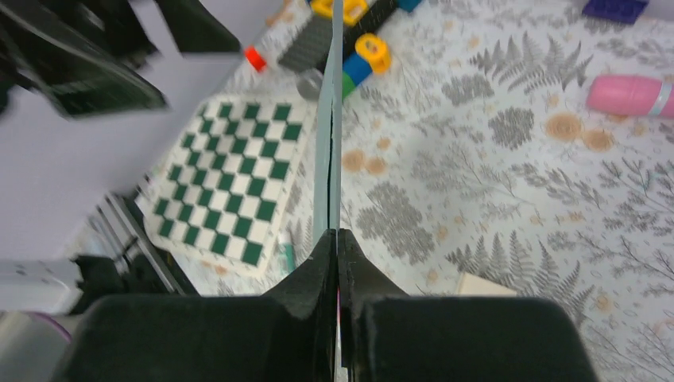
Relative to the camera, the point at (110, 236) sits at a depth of 0.73 m.
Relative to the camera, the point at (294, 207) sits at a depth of 0.56 m.
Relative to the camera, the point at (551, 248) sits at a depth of 0.40 m.
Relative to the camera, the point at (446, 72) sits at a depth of 0.53 m.
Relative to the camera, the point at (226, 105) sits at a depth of 0.72 m.
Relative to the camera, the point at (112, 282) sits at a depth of 0.53 m.
